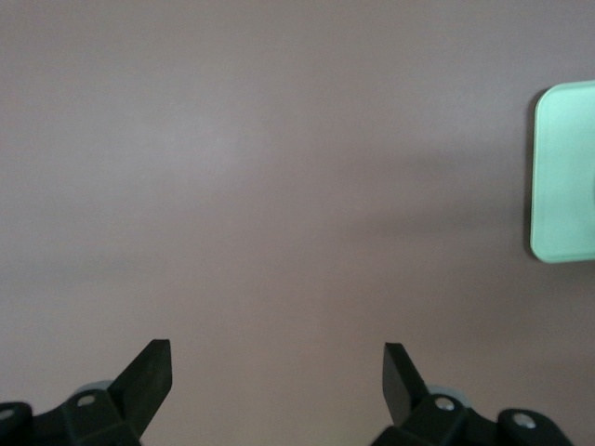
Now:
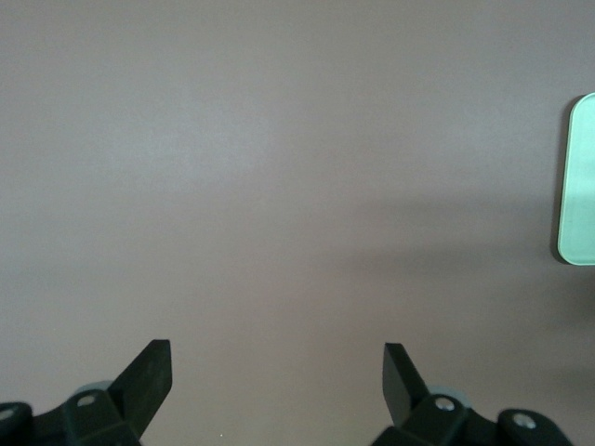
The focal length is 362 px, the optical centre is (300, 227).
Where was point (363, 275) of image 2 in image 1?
[335, 287]
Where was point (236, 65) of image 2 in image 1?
[185, 85]
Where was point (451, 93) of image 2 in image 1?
[410, 96]
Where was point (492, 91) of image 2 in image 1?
[453, 91]
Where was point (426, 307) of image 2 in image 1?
[401, 313]
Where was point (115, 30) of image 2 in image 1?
[56, 58]
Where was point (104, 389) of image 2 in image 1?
on the gripper
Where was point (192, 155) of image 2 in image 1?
[151, 181]
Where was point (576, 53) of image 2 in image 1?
[538, 44]
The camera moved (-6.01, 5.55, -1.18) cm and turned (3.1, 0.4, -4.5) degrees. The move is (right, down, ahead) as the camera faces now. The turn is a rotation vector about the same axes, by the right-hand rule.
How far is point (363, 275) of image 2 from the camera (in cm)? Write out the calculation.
Same point in image 1: (335, 287)
Lens distortion: small
Without the rotation = (335, 287) rotated by (-3.1, -0.4, 4.5) degrees = (327, 310)
Disparity in x = 327 − 363 = -36 px
Pixels from centre = 327 − 300 = 27 px
Depth = (focal length × move right − pixels from centre × move ahead) / disparity = (362 × (-6.01) − 27 × (-1.18)) / (-36) = (-2175.62 − (-31.86)) / (-36) = -2143.76 / (-36) = 59.5 cm
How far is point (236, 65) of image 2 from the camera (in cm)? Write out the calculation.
Same point in image 1: (185, 85)
Lens distortion: small
Without the rotation = (185, 85) rotated by (-3.1, -0.4, 4.5) degrees = (195, 98)
Disparity in x = 195 − 236 = -41 px
Pixels from centre = 195 − 300 = -105 px
Depth = (focal length × move right − pixels from centre × move ahead) / disparity = (362 × (-6.01) − (-105) × (-1.18)) / (-41) = (-2175.62 − 123.9) / (-41) = -2299.52 / (-41) = 56.1 cm
